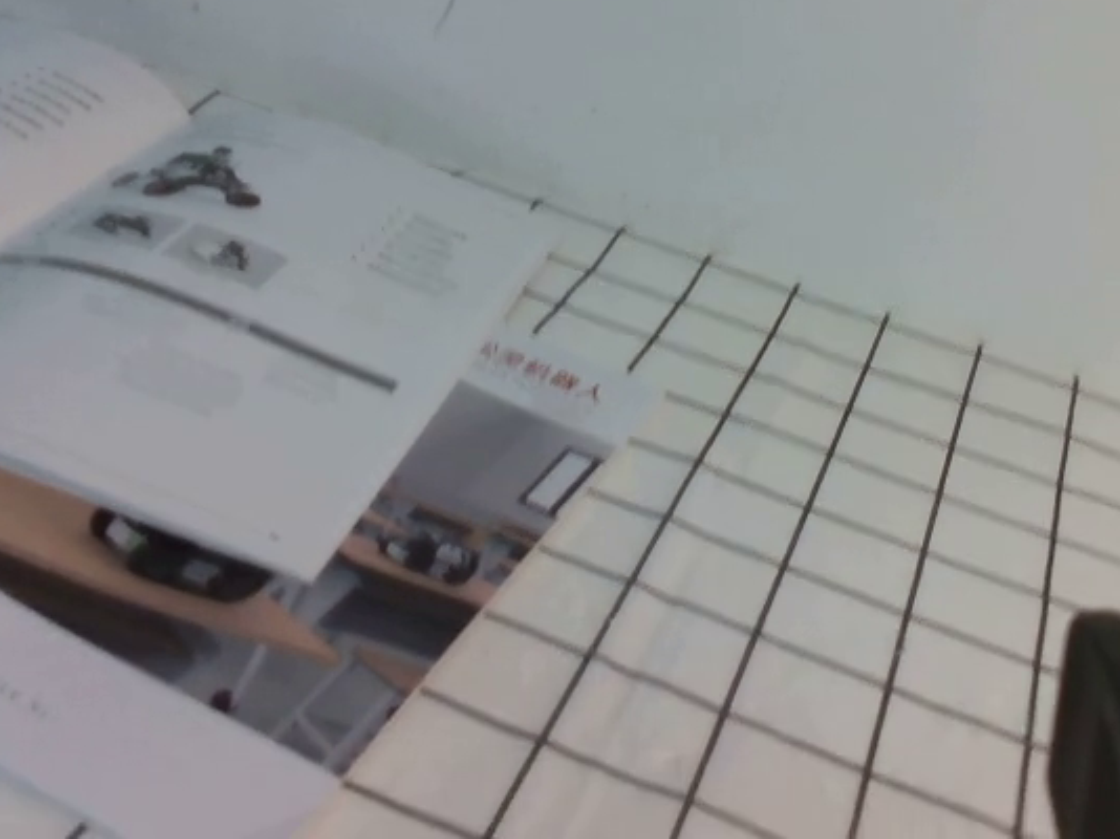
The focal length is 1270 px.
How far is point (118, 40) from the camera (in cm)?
70.3
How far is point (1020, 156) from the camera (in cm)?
58.6
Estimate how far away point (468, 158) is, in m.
0.678
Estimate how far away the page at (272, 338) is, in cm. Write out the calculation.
True span ≈ 19.5 cm
Edge pixels: (21, 236), (437, 406)
Apparent span = √((437 - 21)² + (406 - 236)²) = 449 px
Distance = focal length × true span / apparent span = 1270 × 19.5 / 449 = 55.2 cm
